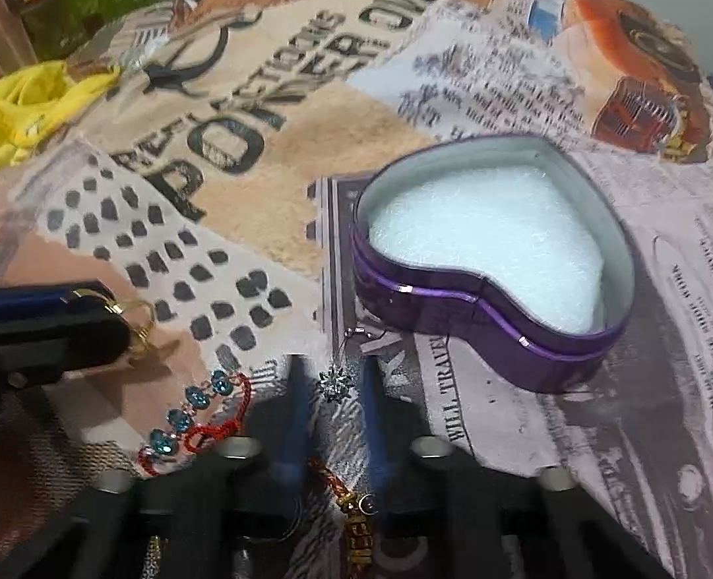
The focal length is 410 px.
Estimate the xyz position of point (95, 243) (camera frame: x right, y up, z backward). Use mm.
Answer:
(-108, 18, -144)

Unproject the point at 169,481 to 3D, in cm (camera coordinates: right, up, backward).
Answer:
(-3.5, -3.7, -6.6)

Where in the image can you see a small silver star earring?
(338, 382)

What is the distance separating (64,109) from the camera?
37.9 cm

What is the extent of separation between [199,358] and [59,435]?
0.184 ft

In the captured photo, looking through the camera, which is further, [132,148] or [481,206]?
[132,148]

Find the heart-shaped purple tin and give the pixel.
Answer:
(484, 255)

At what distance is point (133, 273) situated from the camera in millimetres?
143

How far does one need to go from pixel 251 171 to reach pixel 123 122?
0.293ft

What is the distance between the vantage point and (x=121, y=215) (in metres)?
0.155

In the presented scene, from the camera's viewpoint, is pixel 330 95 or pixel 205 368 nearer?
pixel 205 368

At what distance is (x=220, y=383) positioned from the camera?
0.416ft

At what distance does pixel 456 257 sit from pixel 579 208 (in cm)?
6.1

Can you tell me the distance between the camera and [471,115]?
0.211m

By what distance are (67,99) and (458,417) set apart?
1.919 feet

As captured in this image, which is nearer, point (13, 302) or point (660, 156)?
point (13, 302)

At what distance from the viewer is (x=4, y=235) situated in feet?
0.405

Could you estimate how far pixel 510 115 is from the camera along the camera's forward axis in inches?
8.47

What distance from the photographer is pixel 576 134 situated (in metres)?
0.214
